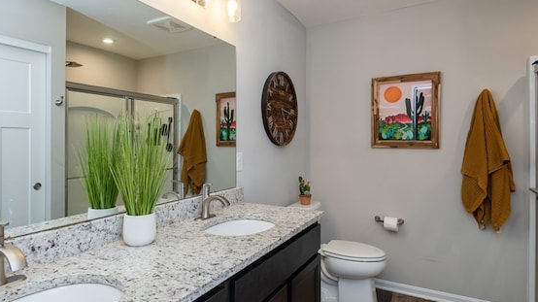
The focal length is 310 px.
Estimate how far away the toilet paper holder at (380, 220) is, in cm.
270.6
